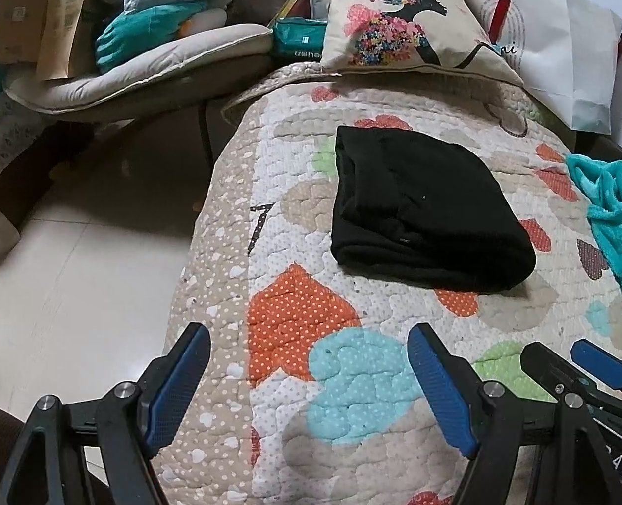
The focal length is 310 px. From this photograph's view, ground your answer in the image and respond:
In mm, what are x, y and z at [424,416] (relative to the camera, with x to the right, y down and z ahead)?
(77, 111, 175)

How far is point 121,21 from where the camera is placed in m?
0.37

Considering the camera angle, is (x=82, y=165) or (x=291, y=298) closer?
(x=291, y=298)

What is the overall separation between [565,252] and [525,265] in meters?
0.16

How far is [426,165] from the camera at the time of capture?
10.78 inches

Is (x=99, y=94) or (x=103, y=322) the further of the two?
(x=103, y=322)

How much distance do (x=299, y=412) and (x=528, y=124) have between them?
67.4 centimetres

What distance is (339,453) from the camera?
16.1cm

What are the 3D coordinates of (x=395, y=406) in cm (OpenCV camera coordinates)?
(5.7, 10.4, 18.1)

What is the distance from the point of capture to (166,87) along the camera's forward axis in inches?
17.26

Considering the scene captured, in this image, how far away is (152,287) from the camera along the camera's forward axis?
24.32 inches

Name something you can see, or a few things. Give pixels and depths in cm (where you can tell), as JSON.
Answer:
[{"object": "printed cushion", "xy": [405, 29], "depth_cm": 39.2}, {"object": "white paper bag", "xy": [568, 54]}, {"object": "black pants", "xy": [425, 208], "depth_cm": 23.8}, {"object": "heart-patterned quilt", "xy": [360, 406], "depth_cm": 18.1}]

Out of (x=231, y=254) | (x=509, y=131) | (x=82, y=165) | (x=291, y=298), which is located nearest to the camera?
(x=291, y=298)

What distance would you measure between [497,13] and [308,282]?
0.74m

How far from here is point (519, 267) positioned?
227 mm

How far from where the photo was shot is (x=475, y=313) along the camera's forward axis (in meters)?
0.23

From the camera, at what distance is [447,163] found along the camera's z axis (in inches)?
11.02

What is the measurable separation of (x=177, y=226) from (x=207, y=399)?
63.3cm
